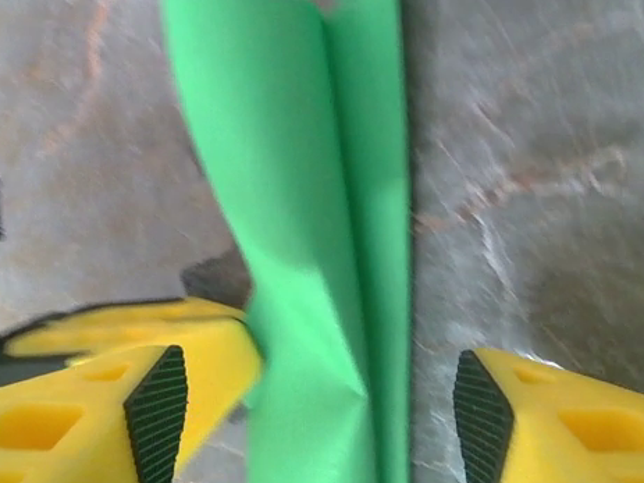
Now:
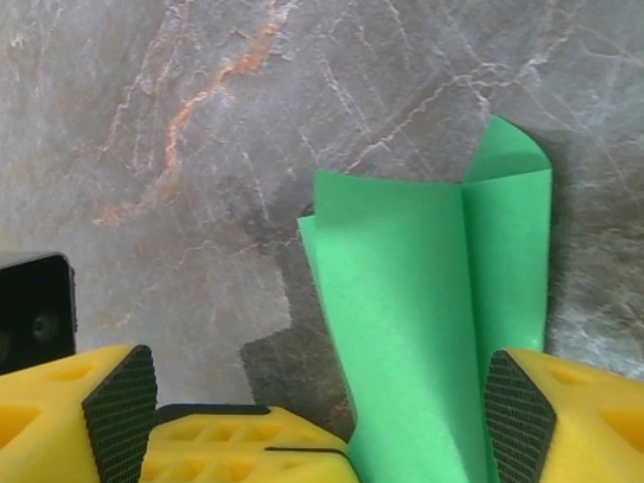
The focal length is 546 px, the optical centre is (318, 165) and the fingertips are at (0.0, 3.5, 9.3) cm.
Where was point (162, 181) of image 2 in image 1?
[88, 94]
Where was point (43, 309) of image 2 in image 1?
out of view
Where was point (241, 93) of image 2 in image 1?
out of view
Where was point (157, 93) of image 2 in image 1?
[79, 2]
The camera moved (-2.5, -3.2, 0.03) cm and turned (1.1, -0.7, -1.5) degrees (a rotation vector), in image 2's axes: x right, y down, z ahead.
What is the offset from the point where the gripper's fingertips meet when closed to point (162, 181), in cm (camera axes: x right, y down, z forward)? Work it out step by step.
Same point in image 1: (88, 94)
Lens distortion: small
Without the rotation = (88, 94) rotated by (-1.1, 0.7, 1.5) degrees = (98, 99)
Disparity in y = 99 - 181 = -82 px
Pixels from centre = 99 - 165 = -66 px
Depth = (focal length × move down - pixels from centre × move ahead) / disparity = (546 × (-3.2) - (-66) × 0.03) / (-82) = (-1747.2 - (-1.98)) / (-82) = -1745.22 / (-82) = 21.3 cm
Right of the camera = (x - centre x) × depth / focal length = (162 - 318) × 21.3 / 546 = -6.1 cm
Down from the camera = (y - centre y) × depth / focal length = (181 - 165) × 21.3 / 546 = 0.6 cm
From the fingertips = (right, down, depth) - fingertips = (-6.1, 0.6, 21.3) - (0.0, 3.5, 9.3) = (-6.1, -2.9, 12.0) cm
Between the fingers? no
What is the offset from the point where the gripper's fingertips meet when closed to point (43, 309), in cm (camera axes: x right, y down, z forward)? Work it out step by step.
Same point in image 1: out of view, so can't triangulate
Depth by eye ≈ 16.3 cm
Right of the camera = (x - centre x) × depth / focal length = (43 - 318) × 16.3 / 546 = -8.2 cm
Down from the camera = (y - centre y) × depth / focal length = (309 - 165) × 16.3 / 546 = 4.3 cm
From the fingertips = (right, down, depth) - fingertips = (-8.2, 4.3, 16.3) - (0.0, 3.5, 9.3) = (-8.2, 0.8, 7.0) cm
Between the fingers? no
